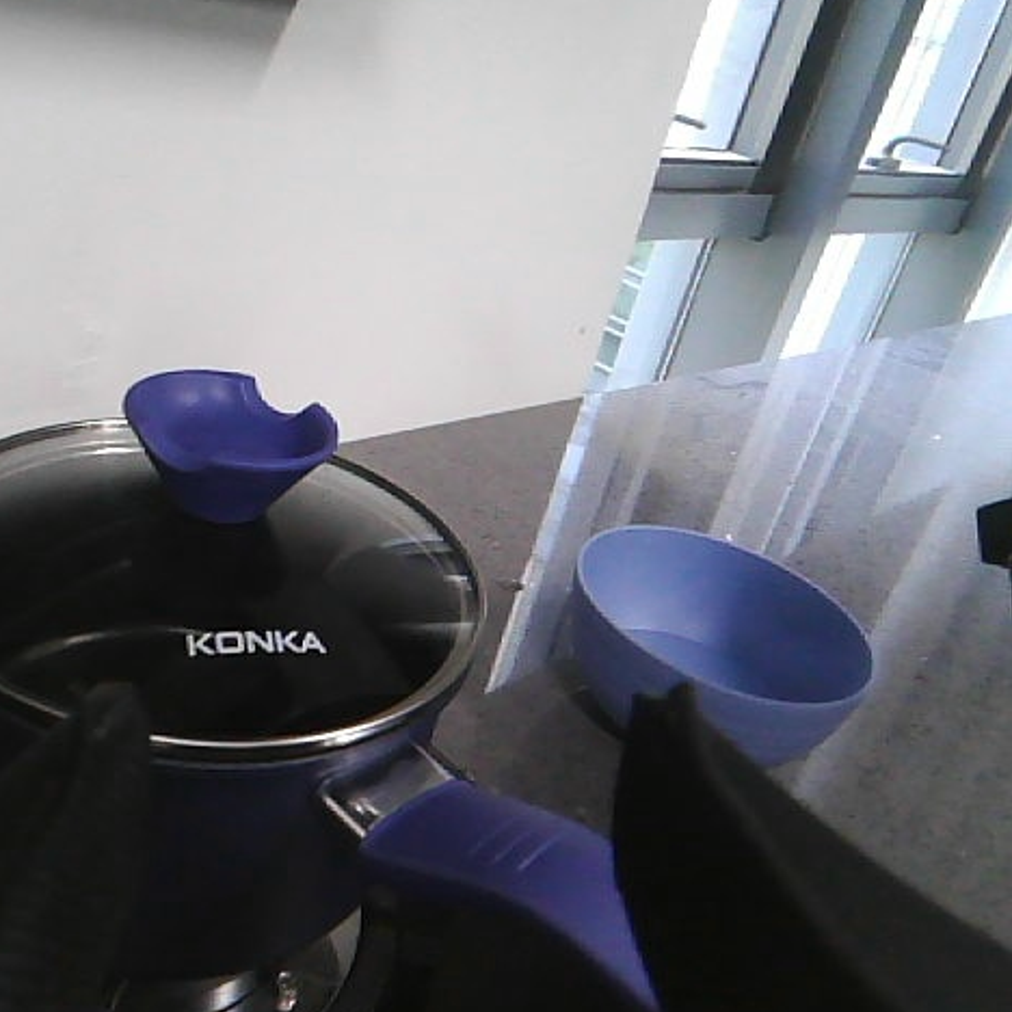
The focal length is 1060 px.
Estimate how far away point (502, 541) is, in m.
0.661
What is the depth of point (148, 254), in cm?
56.1
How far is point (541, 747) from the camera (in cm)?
50.0
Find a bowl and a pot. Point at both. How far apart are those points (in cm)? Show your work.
Bowl: at (673, 606), depth ≈ 57.7 cm
Pot: at (293, 645), depth ≈ 27.2 cm
Difference across the image ≈ 18.0 cm
Depth difference = 57.7 - 27.2 = 30.5 cm
Straight-line distance = √(difference across the image² + depth difference²) = √(18.0² + 30.5²) = 35.4 cm
